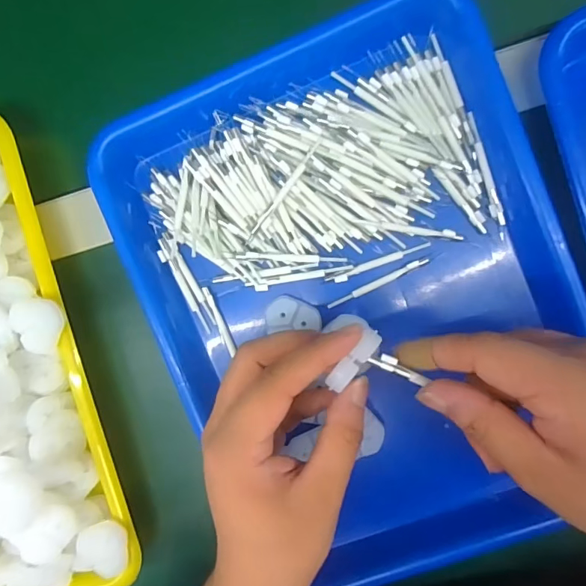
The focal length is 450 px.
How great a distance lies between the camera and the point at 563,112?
254 mm

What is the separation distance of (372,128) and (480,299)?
12.9 cm

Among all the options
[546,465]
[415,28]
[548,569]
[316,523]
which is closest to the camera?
[546,465]

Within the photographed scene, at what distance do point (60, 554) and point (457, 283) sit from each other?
12.42 inches

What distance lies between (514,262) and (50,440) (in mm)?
321

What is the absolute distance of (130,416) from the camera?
1.062ft

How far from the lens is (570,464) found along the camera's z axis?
0.619ft

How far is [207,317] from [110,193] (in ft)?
0.328

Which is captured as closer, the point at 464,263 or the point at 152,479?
the point at 464,263

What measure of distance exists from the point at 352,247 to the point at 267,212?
60mm

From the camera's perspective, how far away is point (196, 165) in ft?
0.924

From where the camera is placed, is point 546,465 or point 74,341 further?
point 74,341

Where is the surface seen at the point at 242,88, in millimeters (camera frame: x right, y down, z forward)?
(-32, -130, 290)

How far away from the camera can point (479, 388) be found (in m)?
0.213

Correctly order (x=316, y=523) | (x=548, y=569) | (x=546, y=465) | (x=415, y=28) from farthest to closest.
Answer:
(x=548, y=569) > (x=415, y=28) > (x=316, y=523) > (x=546, y=465)

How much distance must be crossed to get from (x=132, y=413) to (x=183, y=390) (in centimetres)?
6.4

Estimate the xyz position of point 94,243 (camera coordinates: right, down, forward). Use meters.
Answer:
(-0.145, -0.036, 0.331)

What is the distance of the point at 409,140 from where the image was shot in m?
0.280

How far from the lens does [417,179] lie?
0.282 meters

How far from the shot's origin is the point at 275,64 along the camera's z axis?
0.291 m

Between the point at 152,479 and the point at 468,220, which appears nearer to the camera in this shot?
the point at 468,220

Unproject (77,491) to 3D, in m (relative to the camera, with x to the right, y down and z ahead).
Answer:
(-0.147, 0.135, 0.308)

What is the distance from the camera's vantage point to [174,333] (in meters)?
0.292
